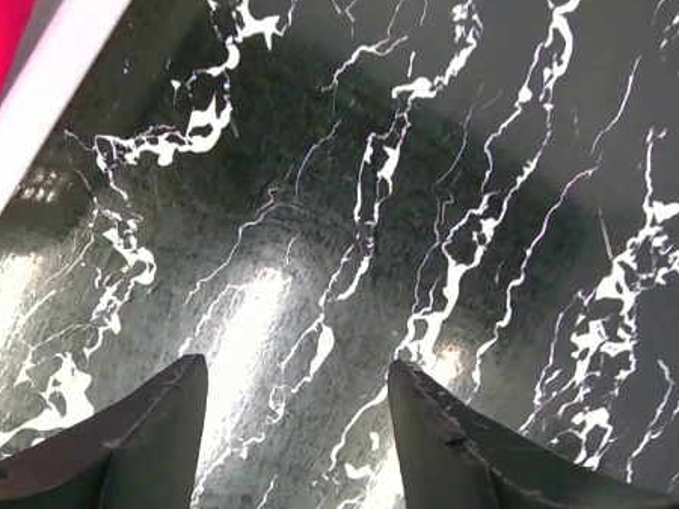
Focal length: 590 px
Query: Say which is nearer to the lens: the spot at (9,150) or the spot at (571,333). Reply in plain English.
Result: The spot at (9,150) is in front.
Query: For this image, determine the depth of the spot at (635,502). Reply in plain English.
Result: About 65mm.
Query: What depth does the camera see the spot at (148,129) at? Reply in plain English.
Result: Its depth is about 268mm.
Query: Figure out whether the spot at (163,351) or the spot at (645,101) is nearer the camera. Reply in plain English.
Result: The nearer one is the spot at (163,351).
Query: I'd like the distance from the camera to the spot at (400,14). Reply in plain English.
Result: Its depth is about 289mm.
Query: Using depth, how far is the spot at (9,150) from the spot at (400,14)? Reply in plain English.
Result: The distance is about 196mm.
